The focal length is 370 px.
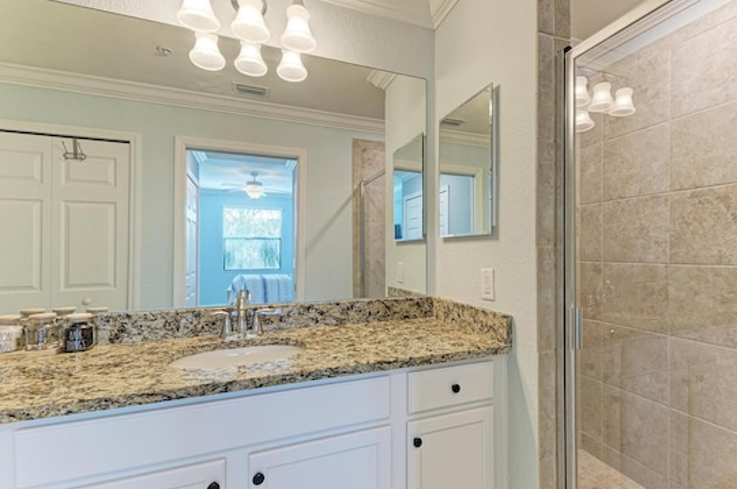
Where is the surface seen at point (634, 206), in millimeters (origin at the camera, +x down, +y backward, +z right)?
(-175, -1637, 1226)

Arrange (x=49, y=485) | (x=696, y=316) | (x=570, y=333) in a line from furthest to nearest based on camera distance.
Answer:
(x=696, y=316) → (x=570, y=333) → (x=49, y=485)

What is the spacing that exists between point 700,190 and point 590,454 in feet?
3.93

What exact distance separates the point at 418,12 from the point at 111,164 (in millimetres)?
1450

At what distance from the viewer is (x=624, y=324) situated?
164cm

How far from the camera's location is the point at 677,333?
1546mm

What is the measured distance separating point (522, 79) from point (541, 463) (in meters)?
1.28

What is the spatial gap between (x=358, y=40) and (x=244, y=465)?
1.69m

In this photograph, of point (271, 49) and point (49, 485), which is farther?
point (271, 49)

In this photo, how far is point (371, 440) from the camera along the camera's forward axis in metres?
1.13

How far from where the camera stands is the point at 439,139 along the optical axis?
5.75 ft

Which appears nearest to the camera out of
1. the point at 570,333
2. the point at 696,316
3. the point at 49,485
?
the point at 49,485

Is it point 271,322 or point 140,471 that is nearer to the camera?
point 140,471

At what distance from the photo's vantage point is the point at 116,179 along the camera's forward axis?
144 cm

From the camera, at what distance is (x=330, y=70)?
1697 millimetres

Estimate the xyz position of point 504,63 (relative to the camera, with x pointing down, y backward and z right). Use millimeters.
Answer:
(-655, -1328, 497)

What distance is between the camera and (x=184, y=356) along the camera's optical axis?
50.9 inches

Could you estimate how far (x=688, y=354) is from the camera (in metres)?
1.52

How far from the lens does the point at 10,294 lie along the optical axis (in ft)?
4.31

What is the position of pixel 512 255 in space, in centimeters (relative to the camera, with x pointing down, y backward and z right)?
(4, -127, 51)

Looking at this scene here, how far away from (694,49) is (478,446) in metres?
1.82

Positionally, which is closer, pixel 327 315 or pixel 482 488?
pixel 482 488

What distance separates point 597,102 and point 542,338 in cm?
99
